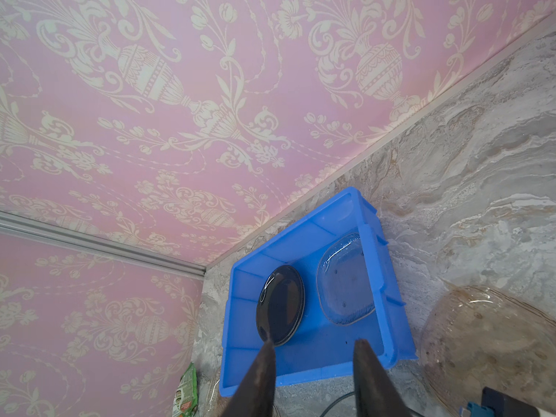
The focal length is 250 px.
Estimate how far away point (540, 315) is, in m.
0.259
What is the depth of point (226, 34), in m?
0.375
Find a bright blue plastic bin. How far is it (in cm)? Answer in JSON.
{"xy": [294, 239], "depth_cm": 49.9}
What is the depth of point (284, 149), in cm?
55.3
